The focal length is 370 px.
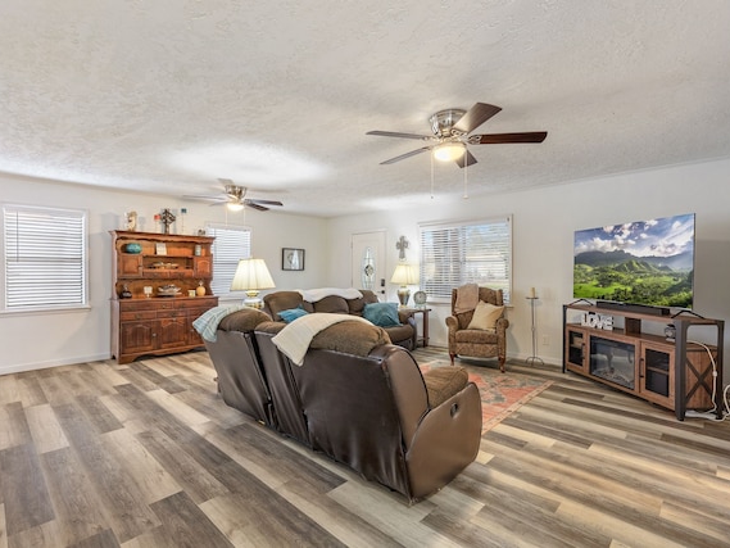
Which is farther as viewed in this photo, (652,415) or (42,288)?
(42,288)

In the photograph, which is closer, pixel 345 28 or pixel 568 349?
pixel 345 28

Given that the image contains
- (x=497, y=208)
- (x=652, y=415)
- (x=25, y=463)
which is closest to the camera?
(x=25, y=463)

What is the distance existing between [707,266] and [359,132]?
12.5 feet

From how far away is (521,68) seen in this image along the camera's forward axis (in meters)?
2.18

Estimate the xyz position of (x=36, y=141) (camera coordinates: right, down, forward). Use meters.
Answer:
(-2.97, -1.19, 3.30)

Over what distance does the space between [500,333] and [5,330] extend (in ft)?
20.3

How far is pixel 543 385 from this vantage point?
414cm

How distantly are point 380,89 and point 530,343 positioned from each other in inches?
166

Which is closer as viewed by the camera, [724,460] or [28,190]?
[724,460]

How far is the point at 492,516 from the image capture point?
1958 millimetres

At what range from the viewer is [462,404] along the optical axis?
7.33 feet

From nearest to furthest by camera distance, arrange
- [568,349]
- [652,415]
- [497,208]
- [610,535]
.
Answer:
[610,535]
[652,415]
[568,349]
[497,208]

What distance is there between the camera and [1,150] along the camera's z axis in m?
3.52

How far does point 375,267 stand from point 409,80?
505cm

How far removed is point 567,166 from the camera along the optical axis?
416 centimetres

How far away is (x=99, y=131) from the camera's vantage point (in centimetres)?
309

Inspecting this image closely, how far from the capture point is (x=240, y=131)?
3117 millimetres

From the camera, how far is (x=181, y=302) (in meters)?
5.55

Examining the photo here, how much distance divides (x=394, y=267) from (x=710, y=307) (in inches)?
169

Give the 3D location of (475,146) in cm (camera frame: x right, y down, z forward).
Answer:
(105, -121, 356)

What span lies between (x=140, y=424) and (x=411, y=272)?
14.0 ft

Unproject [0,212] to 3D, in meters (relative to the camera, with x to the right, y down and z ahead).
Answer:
(-4.49, -0.76, 4.49)
